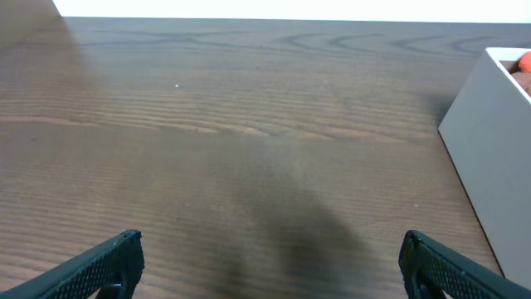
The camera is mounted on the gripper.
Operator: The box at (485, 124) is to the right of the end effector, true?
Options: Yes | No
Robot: Yes
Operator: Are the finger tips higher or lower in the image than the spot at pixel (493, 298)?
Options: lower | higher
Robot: higher
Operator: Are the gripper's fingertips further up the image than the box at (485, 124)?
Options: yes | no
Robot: no
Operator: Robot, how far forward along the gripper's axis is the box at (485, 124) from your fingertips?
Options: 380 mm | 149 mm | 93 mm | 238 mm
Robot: 149 mm
